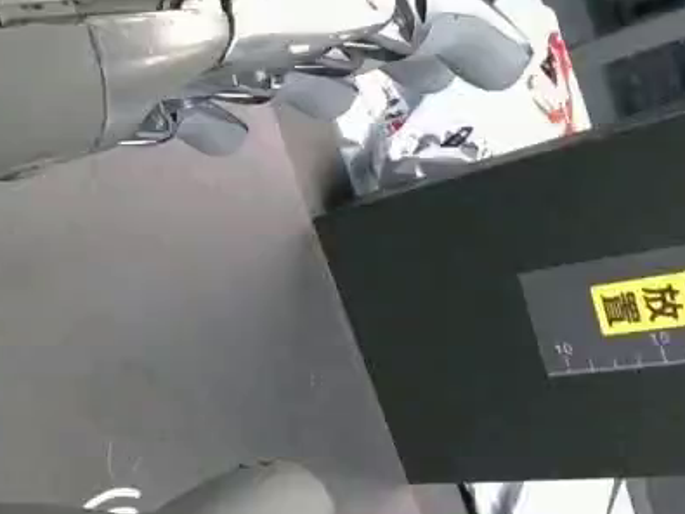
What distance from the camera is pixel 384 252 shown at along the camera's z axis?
0.345 metres

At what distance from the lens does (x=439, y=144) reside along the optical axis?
37.4 cm

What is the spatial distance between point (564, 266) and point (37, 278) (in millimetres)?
198

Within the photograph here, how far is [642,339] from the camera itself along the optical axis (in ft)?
0.964

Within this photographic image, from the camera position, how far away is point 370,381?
37.4 cm

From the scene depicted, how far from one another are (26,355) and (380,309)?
0.579 ft

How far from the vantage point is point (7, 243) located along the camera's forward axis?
22.1 centimetres

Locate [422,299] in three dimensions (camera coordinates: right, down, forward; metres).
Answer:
(0.036, 0.020, 0.341)

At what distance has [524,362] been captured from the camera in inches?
12.72

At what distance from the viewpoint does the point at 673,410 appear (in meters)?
0.296

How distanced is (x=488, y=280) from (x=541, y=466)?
0.297 feet

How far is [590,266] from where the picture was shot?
29.6 cm

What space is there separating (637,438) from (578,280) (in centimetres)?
7.2

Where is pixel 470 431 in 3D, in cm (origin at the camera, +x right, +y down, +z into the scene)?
(6.1, 8.3, 34.9)

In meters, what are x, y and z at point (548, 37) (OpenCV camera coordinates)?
(0.142, -0.151, 0.521)

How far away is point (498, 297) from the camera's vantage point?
321 millimetres

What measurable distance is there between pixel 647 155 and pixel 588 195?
0.026 m
